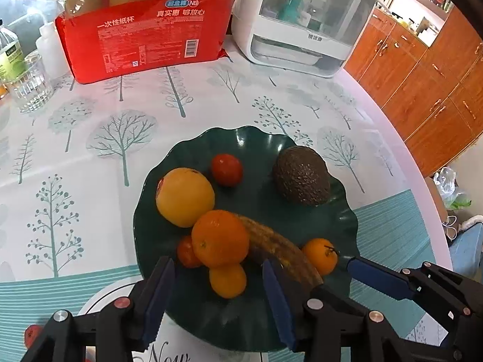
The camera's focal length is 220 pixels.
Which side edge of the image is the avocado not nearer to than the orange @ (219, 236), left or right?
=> left
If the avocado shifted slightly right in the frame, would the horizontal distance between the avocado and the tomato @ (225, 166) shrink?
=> no
